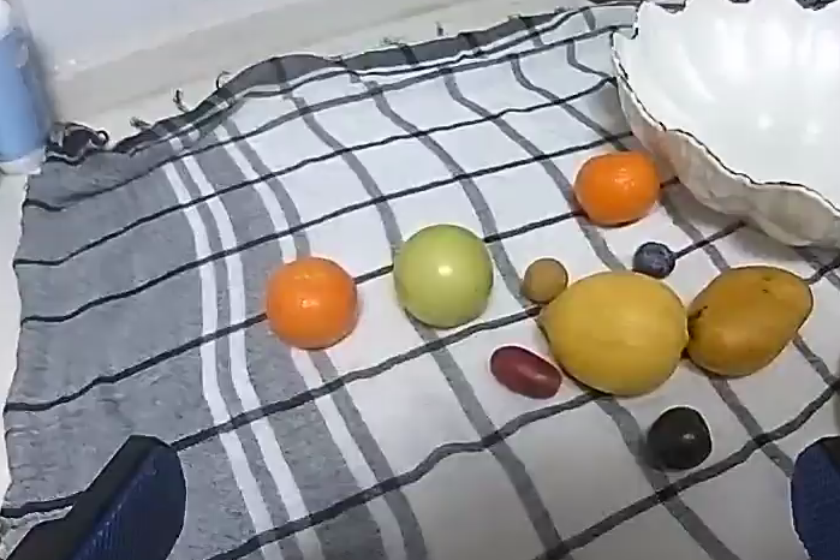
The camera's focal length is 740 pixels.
To separate the mango from the yellow lemon by inserting the gripper between them, on which side of the yellow lemon does it enter in the image, right or left?
[1] right [2] left
=> [1]
Should a gripper that must stay clear of the mango avoid moving right from the red date, as seen by the camera?
[1] no [2] yes
=> [2]
Interpolating halfway from the red date toward the dark plum, is the new point to the left or right of where you started?
[1] right [2] left
=> [1]
Suppose you stand behind the camera facing the same way. Which shoulder, left or right, is the yellow lemon closer to?
[1] left [2] right
=> [2]
